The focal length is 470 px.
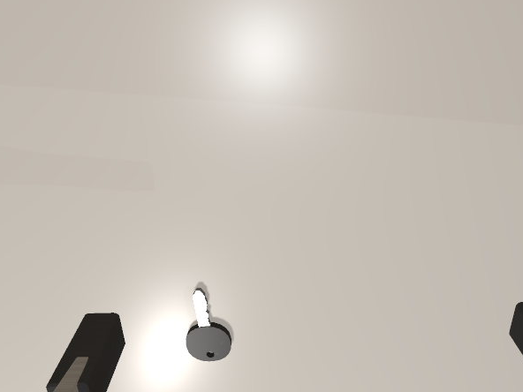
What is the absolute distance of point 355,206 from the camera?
0.201 m

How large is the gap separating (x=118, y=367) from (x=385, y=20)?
20.6 centimetres

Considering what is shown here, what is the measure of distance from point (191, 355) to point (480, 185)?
16.0 cm

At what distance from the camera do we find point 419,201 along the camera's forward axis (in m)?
0.199

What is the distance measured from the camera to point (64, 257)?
0.711ft

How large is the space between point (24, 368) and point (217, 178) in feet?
0.491

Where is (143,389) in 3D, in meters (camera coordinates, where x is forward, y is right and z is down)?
(0.251, -0.062, 0.103)

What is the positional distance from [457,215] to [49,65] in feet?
0.575

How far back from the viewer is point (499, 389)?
0.243 metres

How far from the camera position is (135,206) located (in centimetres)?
20.4

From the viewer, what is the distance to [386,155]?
190 millimetres

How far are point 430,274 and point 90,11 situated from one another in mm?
177

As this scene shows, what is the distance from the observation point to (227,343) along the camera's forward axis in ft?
0.758

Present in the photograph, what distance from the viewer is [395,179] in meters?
0.195

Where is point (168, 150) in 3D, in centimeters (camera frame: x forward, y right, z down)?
(19.3, -3.8, -1.8)

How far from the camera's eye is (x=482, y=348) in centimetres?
23.2

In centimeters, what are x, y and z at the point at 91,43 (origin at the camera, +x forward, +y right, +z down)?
(17.6, -6.2, -5.6)
